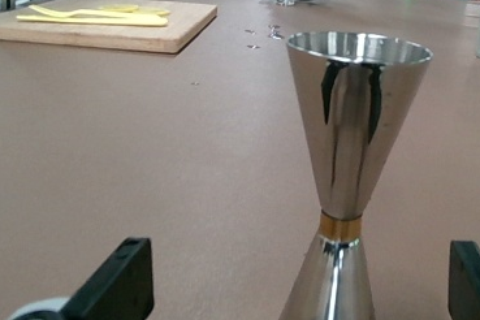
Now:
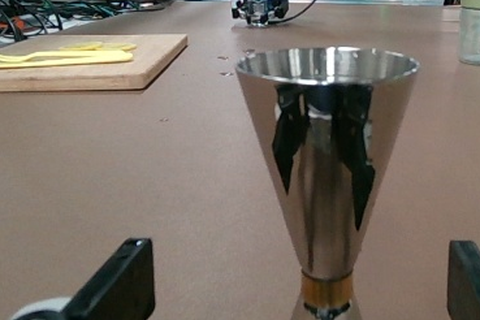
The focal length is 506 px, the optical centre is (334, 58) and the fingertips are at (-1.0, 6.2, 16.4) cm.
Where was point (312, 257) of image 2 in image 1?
[331, 198]
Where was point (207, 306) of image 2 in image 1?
[232, 242]
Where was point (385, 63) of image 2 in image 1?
[405, 50]
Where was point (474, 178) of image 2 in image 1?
[477, 164]
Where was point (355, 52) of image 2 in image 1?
[381, 39]
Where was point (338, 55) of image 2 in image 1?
[368, 40]
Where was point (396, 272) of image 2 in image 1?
[398, 234]
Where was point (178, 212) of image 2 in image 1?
[208, 164]
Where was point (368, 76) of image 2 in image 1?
[391, 60]
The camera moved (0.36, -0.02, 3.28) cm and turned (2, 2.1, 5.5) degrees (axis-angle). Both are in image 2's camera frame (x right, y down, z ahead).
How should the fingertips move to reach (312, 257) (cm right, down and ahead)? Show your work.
Same point in image 1: (331, 198)
Lens distortion: small
With the camera's turn undone = (331, 198) rotated by (-2, -2.1, -5.5) degrees = (327, 218)
Parallax in y = 218 - 257 = -39 px
Pixels from centre = 218 - 58 = 160 px
Depth = (focal length × move down - pixels from centre × move ahead) / parallax = (506 × (-0.02) - 160 × 3.28) / (-39) = (-10.12 - 524.8) / (-39) = -534.92 / (-39) = 13.7 cm
Right of the camera = (x - centre x) × depth / focal length = (312 - 334) × 13.7 / 506 = -0.6 cm
Down from the camera = (y - centre y) × depth / focal length = (257 - 58) × 13.7 / 506 = 5.4 cm
From the fingertips = (right, down, depth) - fingertips = (-0.6, 5.4, 13.7) - (-1.0, 6.2, 16.4) = (0.4, -0.8, -2.7) cm
Would closing now pinch that exact spot? maybe
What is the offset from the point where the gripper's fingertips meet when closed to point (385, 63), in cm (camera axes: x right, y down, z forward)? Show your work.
Same point in image 1: (405, 50)
Lens distortion: small
With the camera's turn undone = (405, 50) rotated by (-2, -2.1, -5.5) degrees = (386, 62)
Parallax in x = 386 - 385 = 1 px, too small to triangulate
Depth ≈ 15.1 cm
Right of the camera = (x - centre x) × depth / focal length = (385 - 334) × 15.1 / 506 = 1.5 cm
Down from the camera = (y - centre y) × depth / focal length = (63 - 58) × 15.1 / 506 = 0.1 cm
From the fingertips = (right, down, depth) - fingertips = (1.5, 0.1, 15.1) - (-1.0, 6.2, 16.4) = (2.5, -6.1, -1.3) cm
Would closing now pinch that exact spot? no
